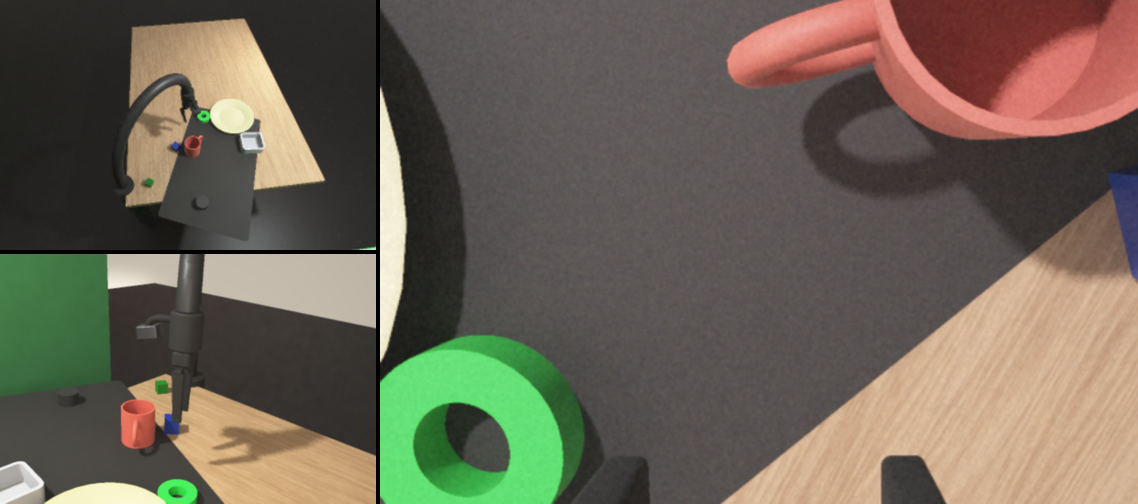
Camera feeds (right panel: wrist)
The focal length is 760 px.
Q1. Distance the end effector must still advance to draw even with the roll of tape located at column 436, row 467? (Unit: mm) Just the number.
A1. 98

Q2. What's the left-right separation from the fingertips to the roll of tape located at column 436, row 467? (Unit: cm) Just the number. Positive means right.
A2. -11.5

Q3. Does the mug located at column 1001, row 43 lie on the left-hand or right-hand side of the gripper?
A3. right

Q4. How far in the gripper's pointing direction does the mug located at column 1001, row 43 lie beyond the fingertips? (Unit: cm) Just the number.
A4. 9.8

